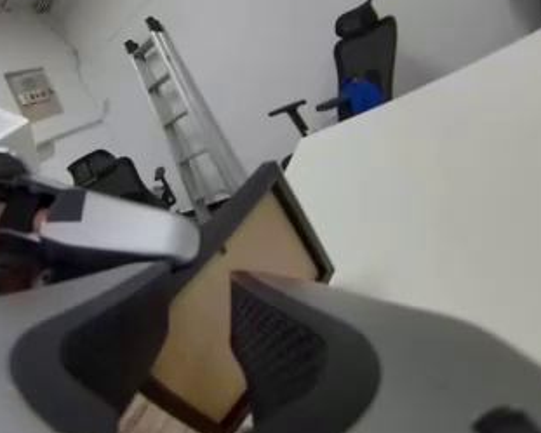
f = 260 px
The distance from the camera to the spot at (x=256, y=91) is 1.96 metres.
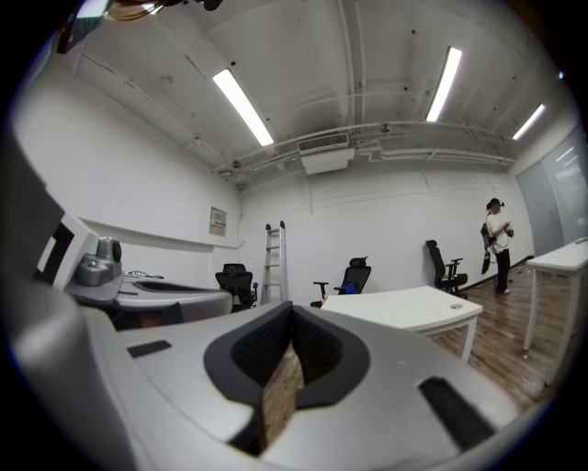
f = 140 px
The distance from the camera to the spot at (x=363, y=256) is 2.34 metres.
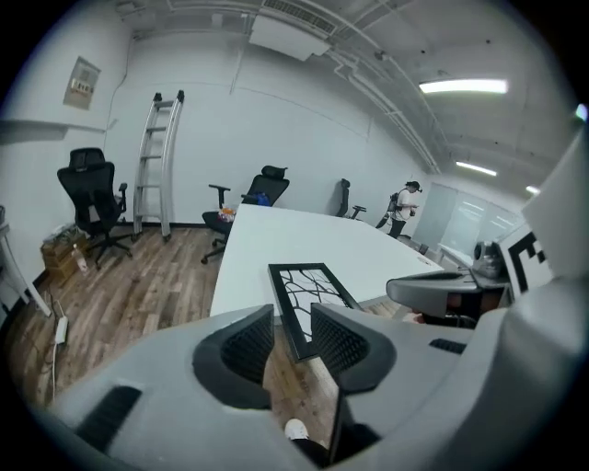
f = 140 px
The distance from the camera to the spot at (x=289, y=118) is 1.72 metres.
